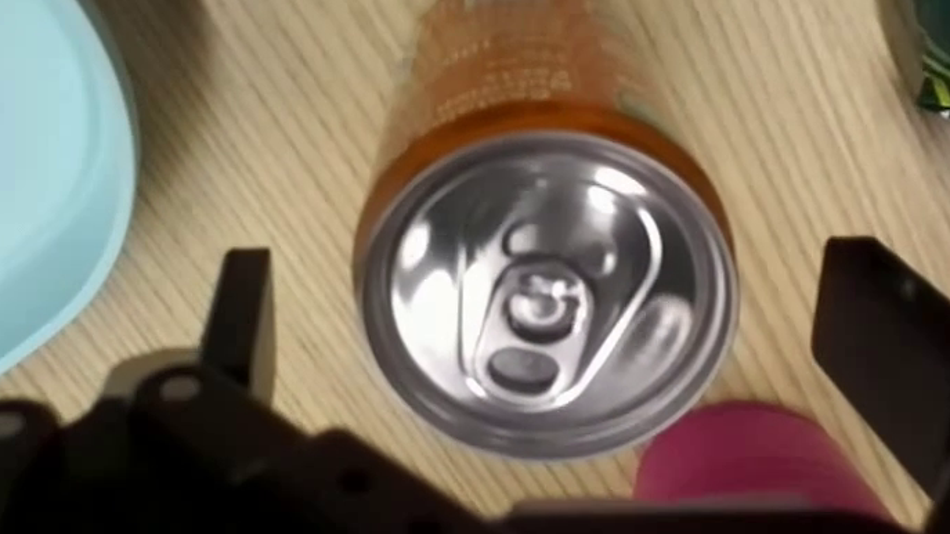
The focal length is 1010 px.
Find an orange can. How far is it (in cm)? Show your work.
Pixel: (546, 288)
Edge pixels: (365, 325), (674, 138)
Apparent span = √((674 − 365)² + (325 − 138)²) = 361 px
Physical span ≈ 5.5 cm
Depth = focal length × physical span ÷ apparent span = 1010 × 5.5 ÷ 361 = 15.4 cm
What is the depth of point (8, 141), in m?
0.257
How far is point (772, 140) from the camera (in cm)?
23.6
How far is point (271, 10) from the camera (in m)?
0.239
